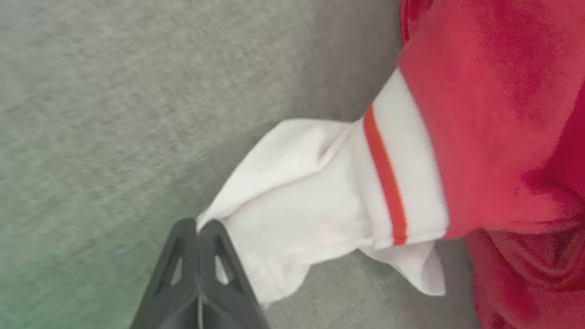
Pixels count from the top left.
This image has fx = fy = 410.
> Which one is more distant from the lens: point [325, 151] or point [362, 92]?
Point [362, 92]
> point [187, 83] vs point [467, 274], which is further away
Point [467, 274]
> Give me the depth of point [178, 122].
Roughly 10.3 centimeters
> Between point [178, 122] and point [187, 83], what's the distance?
Roughly 1.1 centimeters
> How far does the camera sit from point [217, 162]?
Roughly 10.9 centimeters
